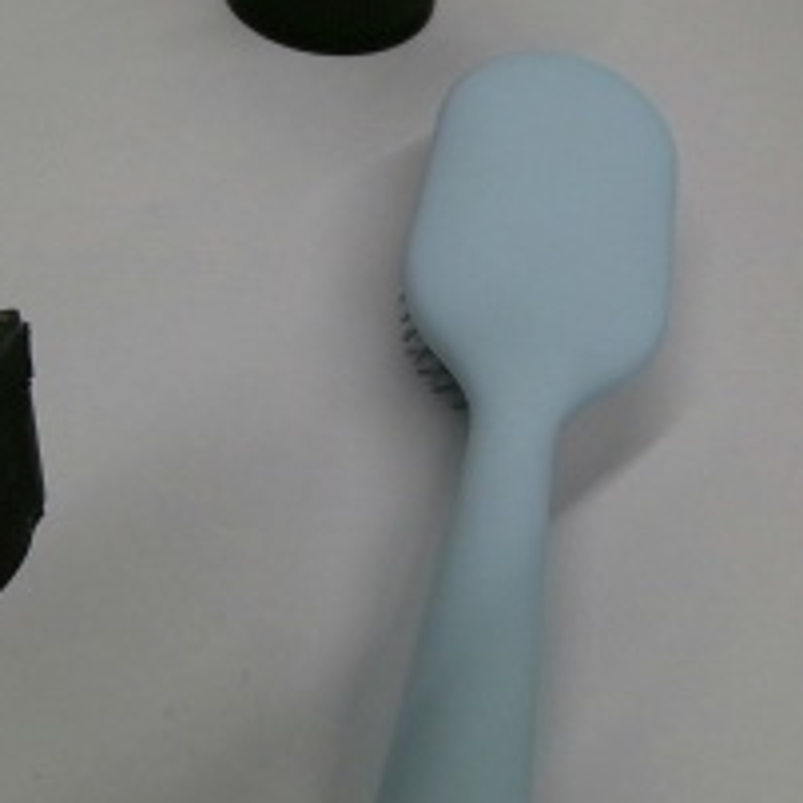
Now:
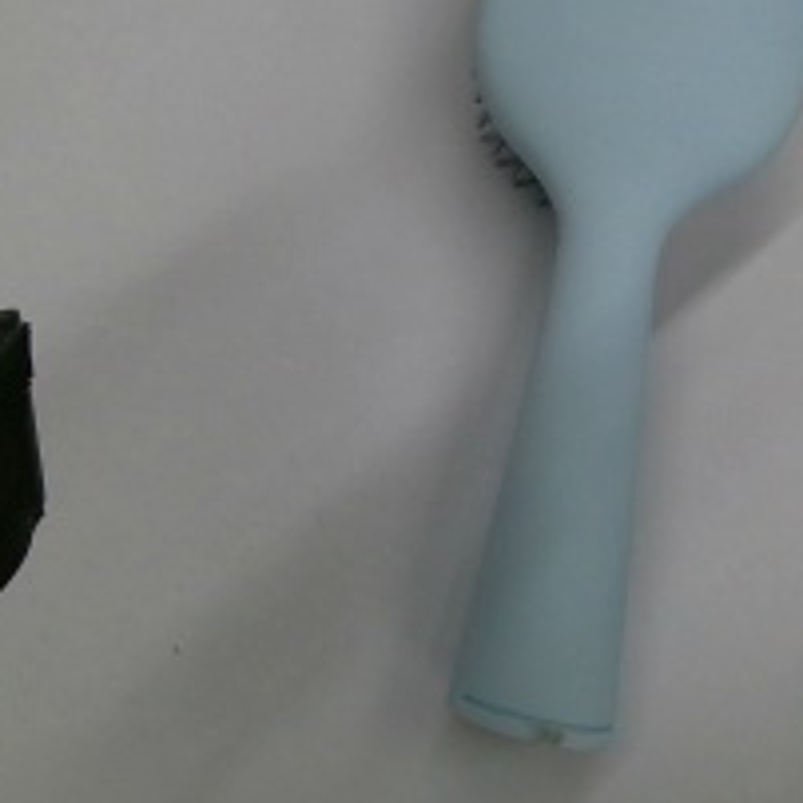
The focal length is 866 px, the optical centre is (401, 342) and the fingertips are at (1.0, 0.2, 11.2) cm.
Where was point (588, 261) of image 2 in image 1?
[495, 441]
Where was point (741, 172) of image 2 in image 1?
[620, 376]
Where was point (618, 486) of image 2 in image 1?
[524, 635]
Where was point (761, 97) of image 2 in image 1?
[632, 316]
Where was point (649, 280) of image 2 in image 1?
[548, 462]
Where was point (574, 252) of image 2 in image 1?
[483, 435]
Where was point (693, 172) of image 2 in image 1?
[581, 372]
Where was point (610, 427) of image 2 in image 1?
[516, 581]
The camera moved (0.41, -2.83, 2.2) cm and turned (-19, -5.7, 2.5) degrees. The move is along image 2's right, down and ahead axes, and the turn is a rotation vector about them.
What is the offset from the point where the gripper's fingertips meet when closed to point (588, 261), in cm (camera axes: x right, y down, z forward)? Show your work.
Match in image 1: (495, 441)
Lens distortion: small
Corrected for the turn = (495, 441) rotated by (19, 5.7, -2.5) degrees = (585, 143)
Parallax in y = 143 - 261 = -118 px
Pixels from centre = 143 - 342 = -199 px
Depth = (focal length * move down - pixels from centre * move ahead) / parallax = (866 * (-2.83) - (-199) * 2.2) / (-118) = (-2450.78 - (-437.8)) / (-118) = -2012.98 / (-118) = 17.1 cm
Right of the camera = (x - centre x) * depth / focal length = (588 - 401) * 17.1 / 866 = 3.7 cm
Down from the camera = (y - centre y) * depth / focal length = (261 - 342) * 17.1 / 866 = -1.6 cm
Offset = (right, down, depth) - fingertips = (3.7, -1.6, 17.1) - (1.0, 0.2, 11.2) = (2.7, -1.8, 5.9) cm
Between the fingers? no
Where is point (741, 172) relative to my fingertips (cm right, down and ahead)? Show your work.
Match in image 1: (620, 376)
Lens distortion: small
Corrected for the turn = (620, 376) rotated by (19, 5.7, -2.5) degrees = (722, 65)
Parallax in y = 65 - 172 = -107 px
Pixels from centre = 65 - 342 = -277 px
Depth = (focal length * move down - pixels from centre * move ahead) / parallax = (866 * (-2.83) - (-277) * 2.2) / (-107) = (-2450.78 - (-609.4)) / (-107) = -1841.38 / (-107) = 17.2 cm
Right of the camera = (x - centre x) * depth / focal length = (741 - 401) * 17.2 / 866 = 6.8 cm
Down from the camera = (y - centre y) * depth / focal length = (172 - 342) * 17.2 / 866 = -3.4 cm
Offset = (right, down, depth) - fingertips = (6.8, -3.4, 17.2) - (1.0, 0.2, 11.2) = (5.8, -3.6, 6.0) cm
Between the fingers? no
